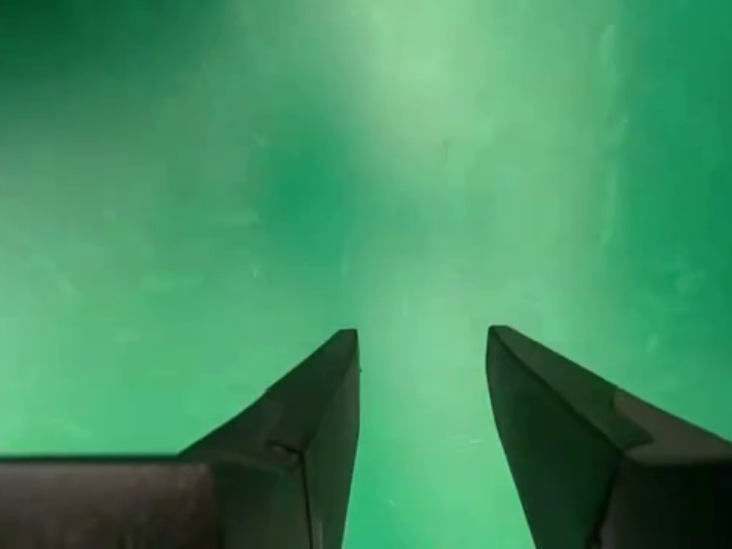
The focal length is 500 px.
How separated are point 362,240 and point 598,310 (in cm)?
8.6

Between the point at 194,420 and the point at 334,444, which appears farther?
the point at 194,420

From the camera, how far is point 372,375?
0.548ft

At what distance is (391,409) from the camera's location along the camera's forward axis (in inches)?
6.73

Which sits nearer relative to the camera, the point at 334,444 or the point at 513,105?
the point at 334,444

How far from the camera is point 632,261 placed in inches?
6.53

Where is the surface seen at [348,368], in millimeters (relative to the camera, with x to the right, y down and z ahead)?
(-3, 16, 87)

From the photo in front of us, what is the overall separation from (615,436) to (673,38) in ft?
0.463

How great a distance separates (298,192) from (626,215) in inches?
4.22

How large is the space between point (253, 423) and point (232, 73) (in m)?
0.108

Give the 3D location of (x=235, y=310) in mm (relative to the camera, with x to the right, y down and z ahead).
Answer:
(-41, 11, 156)

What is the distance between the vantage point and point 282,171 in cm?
14.7

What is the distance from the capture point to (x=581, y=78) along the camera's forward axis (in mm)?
149

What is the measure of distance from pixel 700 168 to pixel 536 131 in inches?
2.31

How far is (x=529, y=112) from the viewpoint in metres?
0.150

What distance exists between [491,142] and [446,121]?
0.016m

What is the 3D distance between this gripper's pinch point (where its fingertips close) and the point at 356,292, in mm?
54

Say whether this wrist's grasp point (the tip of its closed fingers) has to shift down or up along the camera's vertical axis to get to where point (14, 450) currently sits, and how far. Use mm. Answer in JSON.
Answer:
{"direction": "down", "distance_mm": 39}

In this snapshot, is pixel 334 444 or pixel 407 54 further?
pixel 407 54

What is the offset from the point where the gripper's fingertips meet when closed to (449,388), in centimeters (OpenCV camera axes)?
(1.7, 2.0, 6.2)

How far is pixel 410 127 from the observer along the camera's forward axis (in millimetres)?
147

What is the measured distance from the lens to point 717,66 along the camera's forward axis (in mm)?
151

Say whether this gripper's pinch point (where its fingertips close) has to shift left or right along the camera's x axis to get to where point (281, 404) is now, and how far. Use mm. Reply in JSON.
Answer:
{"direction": "left", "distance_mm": 24}

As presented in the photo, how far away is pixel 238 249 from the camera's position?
0.151 metres

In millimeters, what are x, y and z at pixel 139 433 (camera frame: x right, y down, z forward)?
(-75, 53, 164)
